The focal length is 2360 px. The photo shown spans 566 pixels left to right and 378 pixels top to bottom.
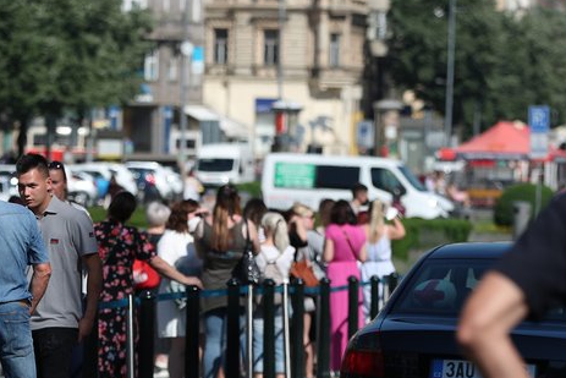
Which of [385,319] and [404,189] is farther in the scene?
[404,189]

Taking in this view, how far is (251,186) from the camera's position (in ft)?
225

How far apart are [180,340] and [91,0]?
5927cm

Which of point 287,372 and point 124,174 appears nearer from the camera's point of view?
point 287,372

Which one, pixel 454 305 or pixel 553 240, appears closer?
pixel 553 240

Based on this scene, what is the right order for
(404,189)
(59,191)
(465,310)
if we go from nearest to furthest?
1. (465,310)
2. (59,191)
3. (404,189)

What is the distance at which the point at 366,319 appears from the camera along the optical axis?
78.6ft

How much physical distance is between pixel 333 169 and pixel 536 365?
49537 millimetres

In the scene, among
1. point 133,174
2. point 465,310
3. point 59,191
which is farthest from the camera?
point 133,174

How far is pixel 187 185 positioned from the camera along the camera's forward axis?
6163 centimetres

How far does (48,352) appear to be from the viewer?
1268cm

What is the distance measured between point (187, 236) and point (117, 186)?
0.73 metres

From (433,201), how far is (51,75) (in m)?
16.4

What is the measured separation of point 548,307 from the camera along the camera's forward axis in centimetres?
461

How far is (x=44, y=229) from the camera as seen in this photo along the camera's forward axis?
12.9 meters

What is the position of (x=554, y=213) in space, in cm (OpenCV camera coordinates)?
(53, 5, 460)

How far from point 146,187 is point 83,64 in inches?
444

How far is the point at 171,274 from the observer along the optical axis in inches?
661

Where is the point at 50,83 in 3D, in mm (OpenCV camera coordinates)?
(-7144, -3233, 72368)

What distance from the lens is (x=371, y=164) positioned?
60964 millimetres

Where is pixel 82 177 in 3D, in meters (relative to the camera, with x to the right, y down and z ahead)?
(-5.46, -0.30, 64.07)

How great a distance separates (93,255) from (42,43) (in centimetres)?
5948

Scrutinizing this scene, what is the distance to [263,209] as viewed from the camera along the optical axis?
66.8ft
